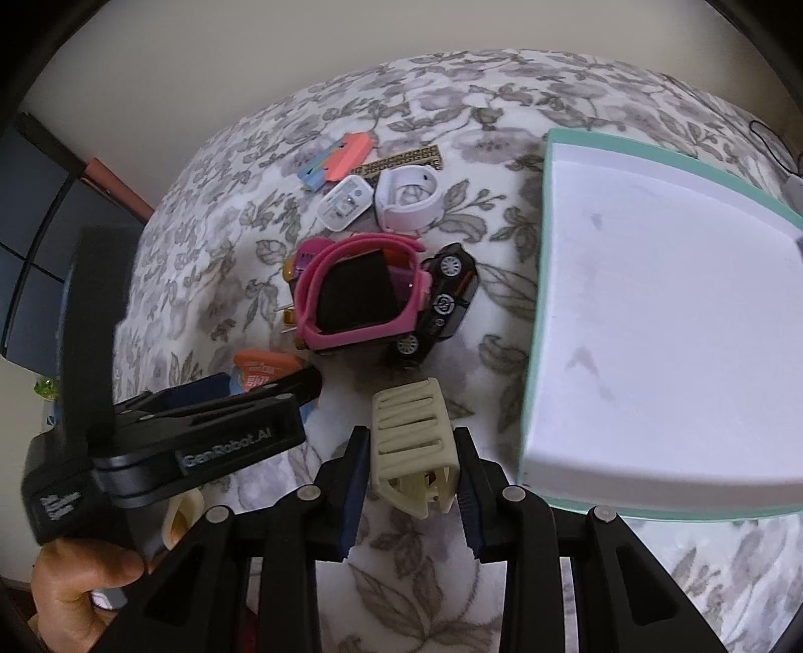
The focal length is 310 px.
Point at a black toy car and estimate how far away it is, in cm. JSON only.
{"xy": [447, 297], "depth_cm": 14.8}
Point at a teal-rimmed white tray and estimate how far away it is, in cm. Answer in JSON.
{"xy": [540, 300], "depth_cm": 13.0}
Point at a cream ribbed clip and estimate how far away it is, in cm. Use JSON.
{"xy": [413, 432], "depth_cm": 10.9}
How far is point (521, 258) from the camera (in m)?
0.172
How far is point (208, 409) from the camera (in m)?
0.107
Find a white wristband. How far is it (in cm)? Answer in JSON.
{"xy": [408, 195], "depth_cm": 21.6}
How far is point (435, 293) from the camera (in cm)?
14.6
